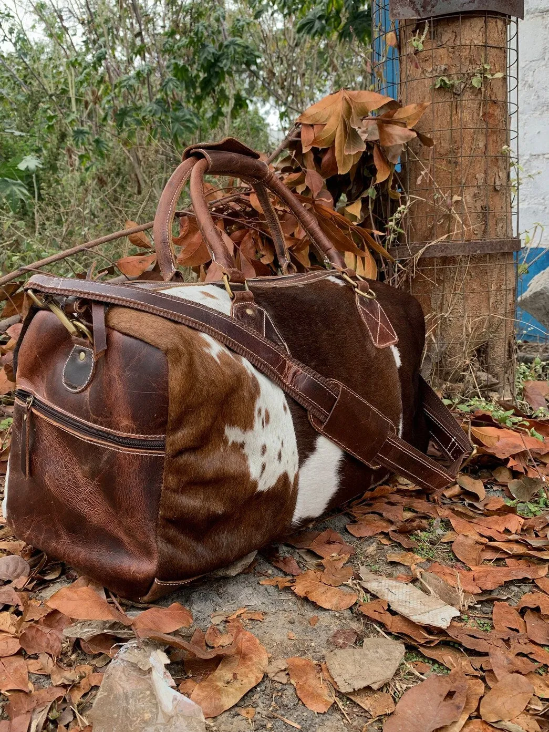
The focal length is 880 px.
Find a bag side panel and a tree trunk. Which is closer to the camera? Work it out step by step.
Bag side panel: pixel (83, 470), depth ≈ 87.8 cm
Tree trunk: pixel (461, 197), depth ≈ 150.5 cm
Comparison: 87.8 < 150.5
Closer to the camera: bag side panel
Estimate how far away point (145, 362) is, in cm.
84.9
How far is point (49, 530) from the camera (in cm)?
92.7
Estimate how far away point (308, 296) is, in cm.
112.0
